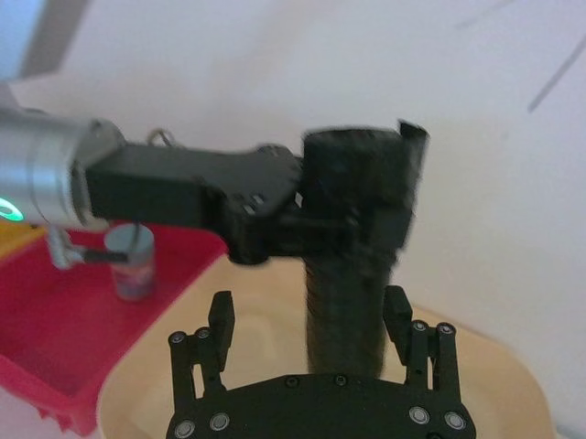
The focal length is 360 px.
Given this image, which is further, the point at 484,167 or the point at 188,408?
the point at 484,167

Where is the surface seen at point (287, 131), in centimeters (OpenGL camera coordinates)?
(-0.4, 9.2, -37.4)

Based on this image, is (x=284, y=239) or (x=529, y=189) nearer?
(x=284, y=239)

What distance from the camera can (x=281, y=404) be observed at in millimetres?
104

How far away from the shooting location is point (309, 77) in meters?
0.340

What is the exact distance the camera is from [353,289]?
0.535 feet

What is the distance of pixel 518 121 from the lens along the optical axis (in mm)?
292

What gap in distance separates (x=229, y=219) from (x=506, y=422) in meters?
0.384

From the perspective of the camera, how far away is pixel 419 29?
29.0cm

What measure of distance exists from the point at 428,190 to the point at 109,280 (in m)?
0.378

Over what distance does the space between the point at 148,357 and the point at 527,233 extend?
36.0 cm

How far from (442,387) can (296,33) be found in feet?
1.012

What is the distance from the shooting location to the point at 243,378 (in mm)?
373

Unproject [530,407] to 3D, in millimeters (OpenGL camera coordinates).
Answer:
(227, -179, -339)

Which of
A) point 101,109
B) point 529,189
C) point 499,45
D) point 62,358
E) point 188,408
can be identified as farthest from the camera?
point 101,109

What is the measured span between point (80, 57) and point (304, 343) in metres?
0.431

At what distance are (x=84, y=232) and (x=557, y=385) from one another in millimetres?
563

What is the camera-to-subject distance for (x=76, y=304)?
402 millimetres

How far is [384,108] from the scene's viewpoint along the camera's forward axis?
1.075 ft

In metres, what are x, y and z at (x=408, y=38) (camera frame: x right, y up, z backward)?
(0.097, 0.150, -0.296)

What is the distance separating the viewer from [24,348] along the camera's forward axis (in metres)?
0.356

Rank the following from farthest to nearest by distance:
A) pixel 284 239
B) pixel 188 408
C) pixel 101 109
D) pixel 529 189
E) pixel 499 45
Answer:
1. pixel 101 109
2. pixel 529 189
3. pixel 499 45
4. pixel 284 239
5. pixel 188 408

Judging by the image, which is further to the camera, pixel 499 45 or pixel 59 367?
pixel 59 367
